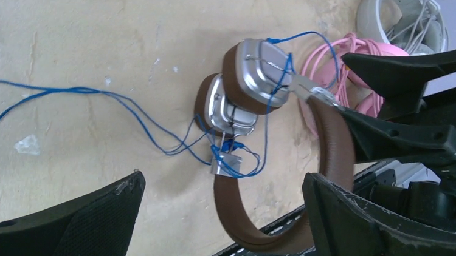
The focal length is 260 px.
Operator: Where does the pink headphones located at (352, 45) sit, left or right, with respect to the gripper?
1. left 2. right
Robot: 2
Operator: Distance between end-effector fingertips and the brown headphones located at (234, 96)?
1. 348mm 2. 129mm 3. 212mm
Robot: 2
Operator: How far must the end effector move forward until its tips are level with the pink headphones located at (352, 45)?
1. 282mm 2. 488mm 3. 163mm 4. 843mm
Robot: 1
